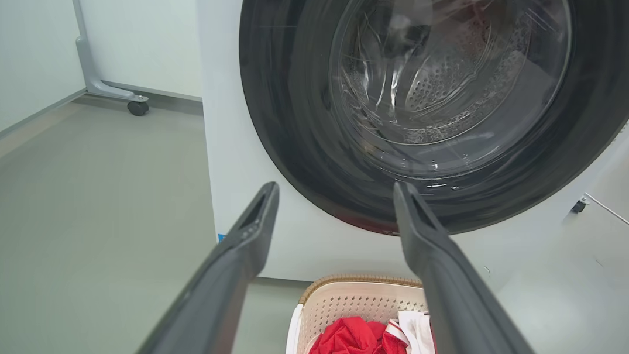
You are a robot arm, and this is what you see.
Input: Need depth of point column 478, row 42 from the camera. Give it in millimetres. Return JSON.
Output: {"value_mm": 349}
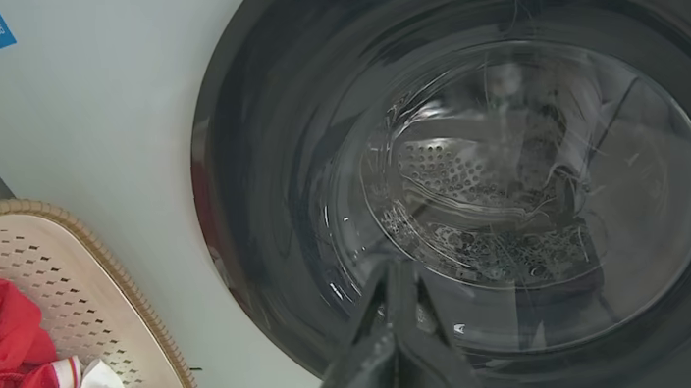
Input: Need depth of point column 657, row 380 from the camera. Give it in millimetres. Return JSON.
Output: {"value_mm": 397}
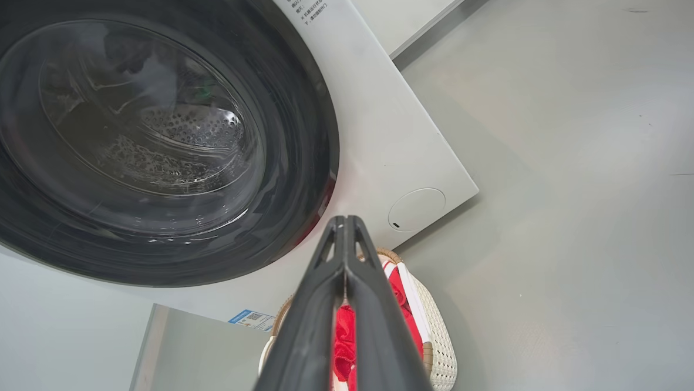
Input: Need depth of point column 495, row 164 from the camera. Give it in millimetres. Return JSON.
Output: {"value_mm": 593}
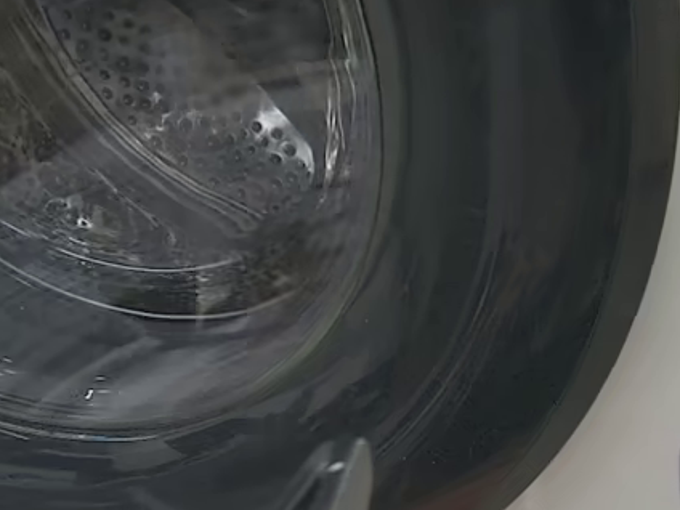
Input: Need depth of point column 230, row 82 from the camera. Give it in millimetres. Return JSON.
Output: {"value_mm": 361}
